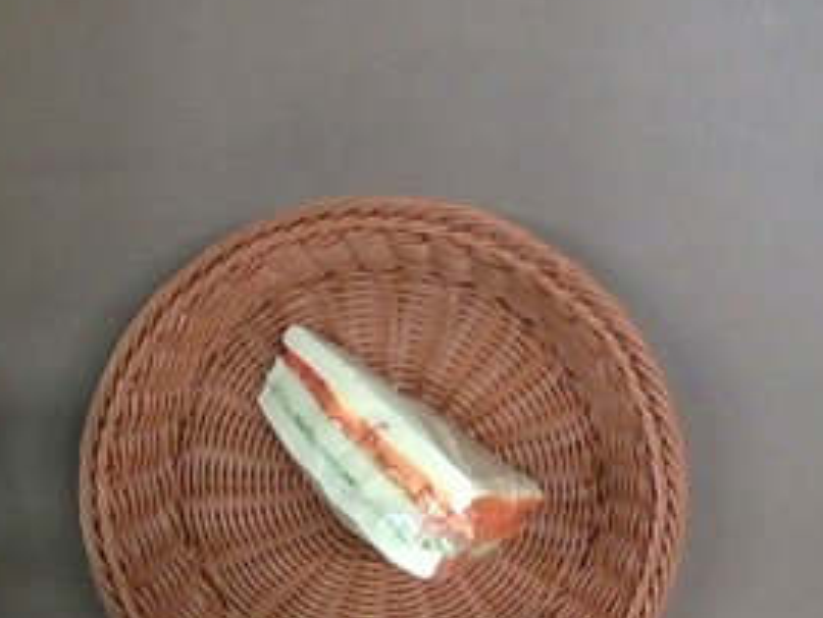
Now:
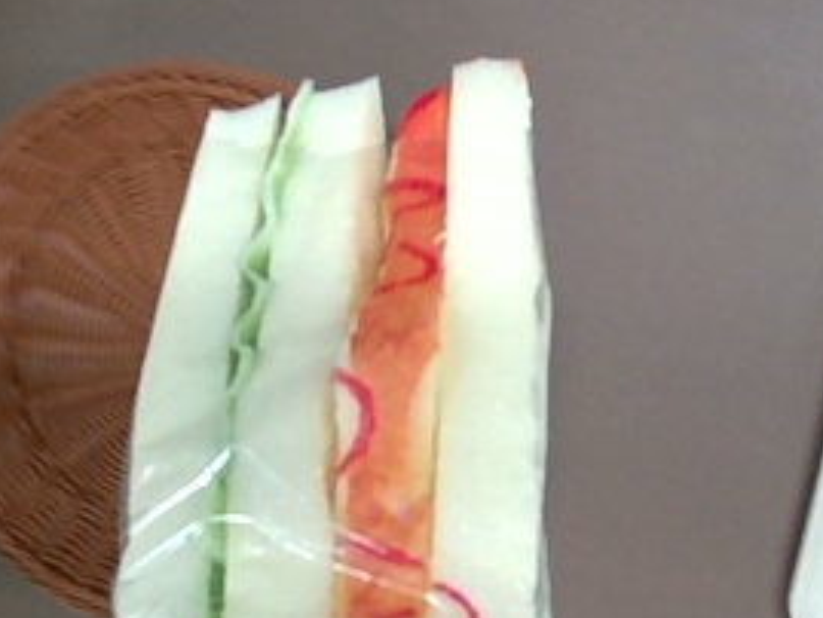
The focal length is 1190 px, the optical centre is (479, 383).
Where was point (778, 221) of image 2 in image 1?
out of view
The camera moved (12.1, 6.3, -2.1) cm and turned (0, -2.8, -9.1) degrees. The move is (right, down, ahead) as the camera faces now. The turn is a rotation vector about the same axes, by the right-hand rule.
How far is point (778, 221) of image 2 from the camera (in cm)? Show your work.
Same point in image 1: out of view, so can't triangulate
Depth ≈ 62.3 cm
